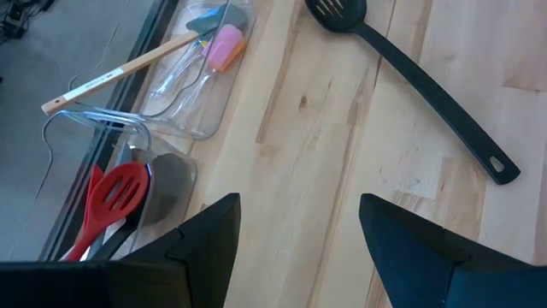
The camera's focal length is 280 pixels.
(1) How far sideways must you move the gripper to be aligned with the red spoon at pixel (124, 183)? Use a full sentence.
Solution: Taken left-right from the claw, the red spoon at pixel (124, 183) is located 200 millimetres to the left.
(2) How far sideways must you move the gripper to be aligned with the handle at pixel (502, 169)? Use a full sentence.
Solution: Taken left-right from the claw, the handle at pixel (502, 169) is located 216 millimetres to the right.
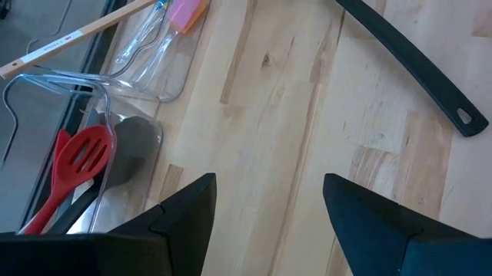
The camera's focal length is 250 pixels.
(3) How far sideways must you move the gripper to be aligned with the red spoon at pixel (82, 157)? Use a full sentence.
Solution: Taken left-right from the claw, the red spoon at pixel (82, 157) is located 216 millimetres to the left.
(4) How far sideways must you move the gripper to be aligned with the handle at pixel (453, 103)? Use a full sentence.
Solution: Taken left-right from the claw, the handle at pixel (453, 103) is located 192 millimetres to the right.
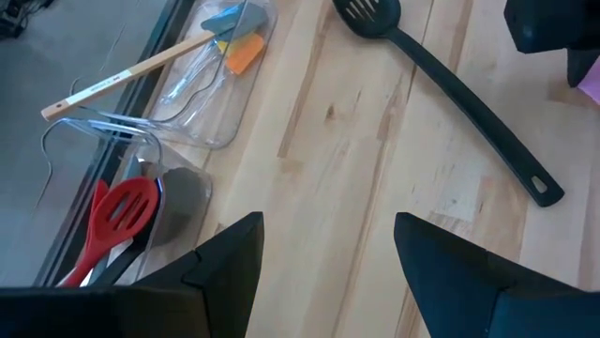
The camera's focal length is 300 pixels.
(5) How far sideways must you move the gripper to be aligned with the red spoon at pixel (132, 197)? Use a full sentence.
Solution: Taken left-right from the claw, the red spoon at pixel (132, 197) is located 202 millimetres to the left.
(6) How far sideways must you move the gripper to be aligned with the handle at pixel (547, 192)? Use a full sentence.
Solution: Taken left-right from the claw, the handle at pixel (547, 192) is located 213 millimetres to the right.
